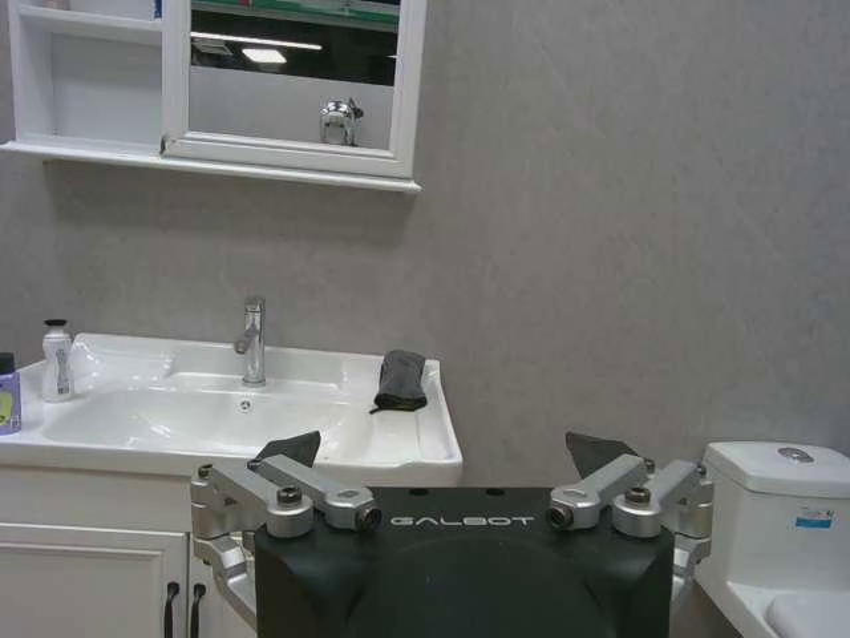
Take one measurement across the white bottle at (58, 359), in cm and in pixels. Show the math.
Actual size ≈ 14.6 cm
Edge pixels: (58, 319), (58, 402)
Size in pixels = 402 - 319 = 83 px
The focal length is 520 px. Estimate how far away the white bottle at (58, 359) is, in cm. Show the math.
Distance from the camera = focal length · actual size / size in pixels = 520 · 14.6 / 83 = 91.5 cm
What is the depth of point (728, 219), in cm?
113.0
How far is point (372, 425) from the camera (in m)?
0.954
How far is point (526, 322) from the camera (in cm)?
116.1
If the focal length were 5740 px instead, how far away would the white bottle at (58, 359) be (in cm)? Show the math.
Distance from the camera = focal length · actual size / size in pixels = 5740 · 14.6 / 83 = 1009.7 cm
